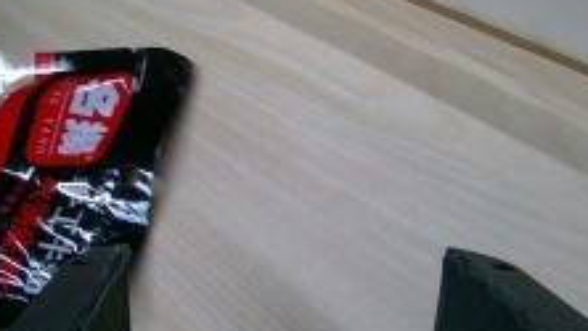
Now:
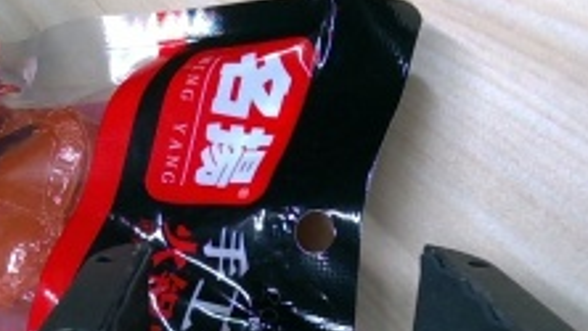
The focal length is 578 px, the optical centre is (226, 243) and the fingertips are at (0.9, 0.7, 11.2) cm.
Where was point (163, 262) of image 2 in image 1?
[36, 196]
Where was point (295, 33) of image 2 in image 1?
[122, 69]
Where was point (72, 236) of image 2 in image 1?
out of view
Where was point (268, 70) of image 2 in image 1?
[105, 90]
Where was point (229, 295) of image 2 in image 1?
[77, 213]
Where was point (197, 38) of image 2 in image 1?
[61, 69]
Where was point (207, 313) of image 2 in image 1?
[64, 223]
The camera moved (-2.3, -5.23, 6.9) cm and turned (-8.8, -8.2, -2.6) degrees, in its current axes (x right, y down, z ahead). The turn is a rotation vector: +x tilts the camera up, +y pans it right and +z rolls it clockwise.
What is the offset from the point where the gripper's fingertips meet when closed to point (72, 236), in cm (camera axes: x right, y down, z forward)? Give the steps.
Same point in image 1: out of view, so can't triangulate
Depth by eye ≈ 13.3 cm
Right of the camera = (x − centre x) × depth ÷ focal length = (72 − 226) × 13.3 ÷ 578 = -3.5 cm
Down from the camera = (y − centre y) × depth ÷ focal length = (236 − 243) × 13.3 ÷ 578 = -0.2 cm
From the fingertips = (right, down, depth) − fingertips = (-3.5, -0.2, 13.3) − (0.9, 0.7, 11.2) = (-4.4, -0.9, 2.1) cm
Between the fingers? no
